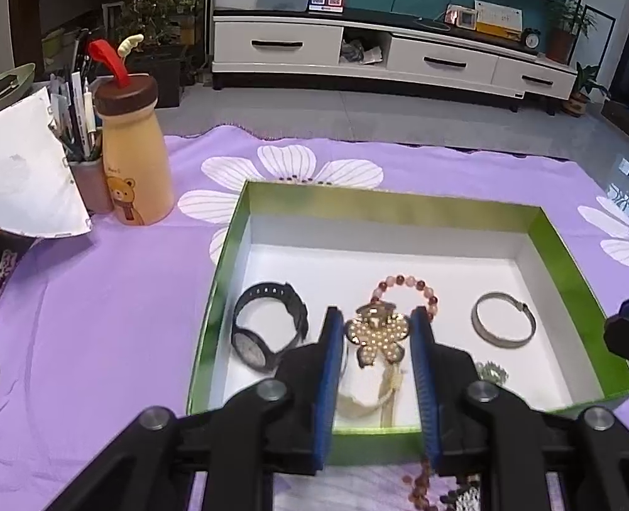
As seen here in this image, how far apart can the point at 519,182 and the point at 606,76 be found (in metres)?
2.57

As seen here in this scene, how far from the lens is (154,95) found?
1.013ft

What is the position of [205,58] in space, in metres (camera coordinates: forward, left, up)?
(1.685, 0.576, 0.951)

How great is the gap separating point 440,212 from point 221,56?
162.1 centimetres

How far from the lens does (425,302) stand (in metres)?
0.32

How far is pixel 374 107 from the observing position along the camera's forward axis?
170.7cm

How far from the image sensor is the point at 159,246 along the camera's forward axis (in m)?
0.35

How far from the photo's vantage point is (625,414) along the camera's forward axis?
232mm

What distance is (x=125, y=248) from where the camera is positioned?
0.34 m

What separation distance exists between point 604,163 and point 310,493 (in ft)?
7.08

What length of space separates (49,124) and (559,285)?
535mm

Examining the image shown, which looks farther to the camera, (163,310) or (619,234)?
(619,234)

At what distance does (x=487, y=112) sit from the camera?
71.81 inches

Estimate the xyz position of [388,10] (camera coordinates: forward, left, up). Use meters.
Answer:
(1.742, -0.359, 1.306)

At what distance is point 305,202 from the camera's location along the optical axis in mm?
324

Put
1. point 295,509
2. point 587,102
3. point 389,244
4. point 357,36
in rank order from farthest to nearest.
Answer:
point 587,102
point 357,36
point 389,244
point 295,509

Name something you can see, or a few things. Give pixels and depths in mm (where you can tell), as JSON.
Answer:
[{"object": "black watch", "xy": [266, 322], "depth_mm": 300}, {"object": "pearl flower brooch", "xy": [378, 336], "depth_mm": 119}, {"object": "green box", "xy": [568, 281], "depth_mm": 268}, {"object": "silver bangle", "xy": [503, 317]}, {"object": "bear-print bottle", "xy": [133, 159], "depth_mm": 325}, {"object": "white paper", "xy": [13, 173]}]

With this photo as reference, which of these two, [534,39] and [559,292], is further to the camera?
[534,39]
